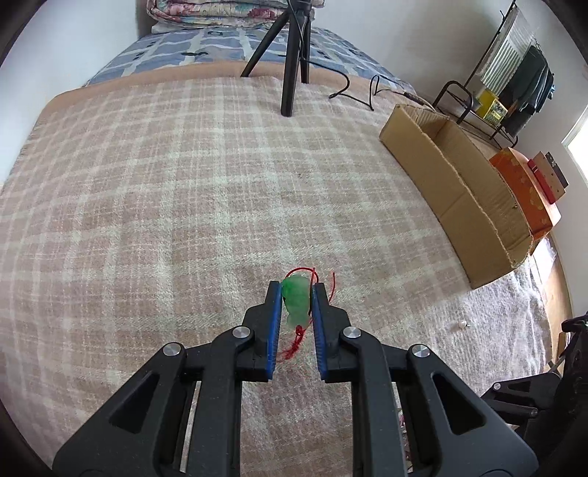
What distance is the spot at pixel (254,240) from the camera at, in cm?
17.4 cm.
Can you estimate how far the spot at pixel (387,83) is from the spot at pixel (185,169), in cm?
64.5 cm.
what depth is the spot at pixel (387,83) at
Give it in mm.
537 mm.
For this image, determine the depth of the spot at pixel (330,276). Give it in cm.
17.2 cm.
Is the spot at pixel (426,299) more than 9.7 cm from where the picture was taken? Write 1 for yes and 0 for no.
1
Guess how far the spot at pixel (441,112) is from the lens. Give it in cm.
147.5 cm.
